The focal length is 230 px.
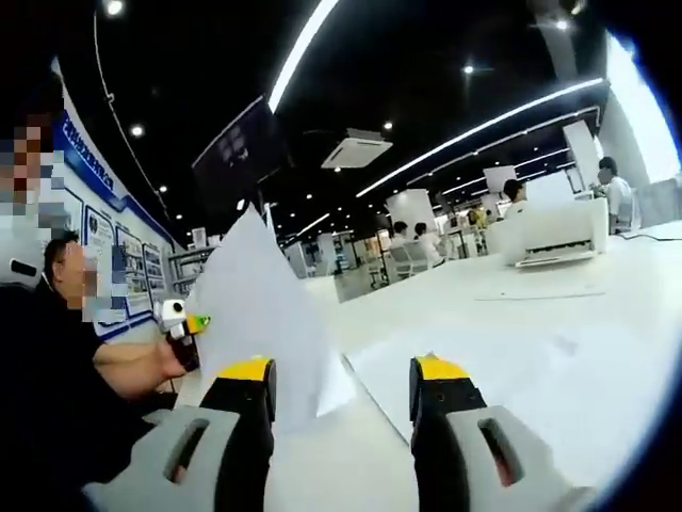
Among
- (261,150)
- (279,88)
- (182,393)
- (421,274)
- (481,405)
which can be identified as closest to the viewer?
(481,405)

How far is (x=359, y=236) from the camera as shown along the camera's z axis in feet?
16.96

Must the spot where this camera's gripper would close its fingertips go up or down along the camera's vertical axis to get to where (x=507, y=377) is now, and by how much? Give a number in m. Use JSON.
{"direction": "down", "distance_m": 0.060}

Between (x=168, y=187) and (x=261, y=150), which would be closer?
(x=261, y=150)

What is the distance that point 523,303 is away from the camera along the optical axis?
291mm

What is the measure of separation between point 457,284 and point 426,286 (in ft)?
0.37

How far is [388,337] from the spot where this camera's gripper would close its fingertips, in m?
0.26

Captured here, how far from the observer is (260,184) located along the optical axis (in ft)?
2.65

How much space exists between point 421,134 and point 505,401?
428.8 cm

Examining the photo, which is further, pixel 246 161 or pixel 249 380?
pixel 246 161

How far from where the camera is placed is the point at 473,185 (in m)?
5.18

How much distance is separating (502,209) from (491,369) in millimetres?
3124

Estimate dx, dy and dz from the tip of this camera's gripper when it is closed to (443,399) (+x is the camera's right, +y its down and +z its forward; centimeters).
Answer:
(2.5, -0.5, -6.4)

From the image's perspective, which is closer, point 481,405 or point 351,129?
point 481,405

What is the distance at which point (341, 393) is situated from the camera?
0.23 m

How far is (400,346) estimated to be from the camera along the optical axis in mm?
318

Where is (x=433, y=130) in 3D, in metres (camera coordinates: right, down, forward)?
(1.634, -2.311, 3.316)

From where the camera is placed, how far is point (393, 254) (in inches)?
139.52

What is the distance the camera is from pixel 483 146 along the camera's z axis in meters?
3.99

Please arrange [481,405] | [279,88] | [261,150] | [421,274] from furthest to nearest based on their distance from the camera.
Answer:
[279,88], [421,274], [261,150], [481,405]

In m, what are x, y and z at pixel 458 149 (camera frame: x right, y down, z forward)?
(2.629, -2.470, 4.138)

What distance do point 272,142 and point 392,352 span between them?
77.5 centimetres

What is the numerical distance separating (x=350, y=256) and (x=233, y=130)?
437.6 cm

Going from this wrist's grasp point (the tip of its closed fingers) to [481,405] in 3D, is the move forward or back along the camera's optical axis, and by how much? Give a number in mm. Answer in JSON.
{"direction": "back", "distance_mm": 74}

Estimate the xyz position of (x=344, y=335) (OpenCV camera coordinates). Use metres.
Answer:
(0.005, 0.154, 0.436)

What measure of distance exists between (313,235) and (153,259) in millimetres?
3567

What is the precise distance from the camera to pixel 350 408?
195mm
